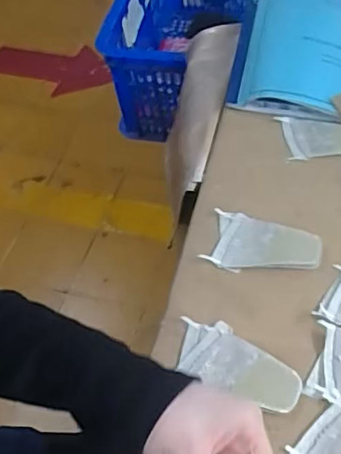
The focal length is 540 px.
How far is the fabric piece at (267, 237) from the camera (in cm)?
50.5
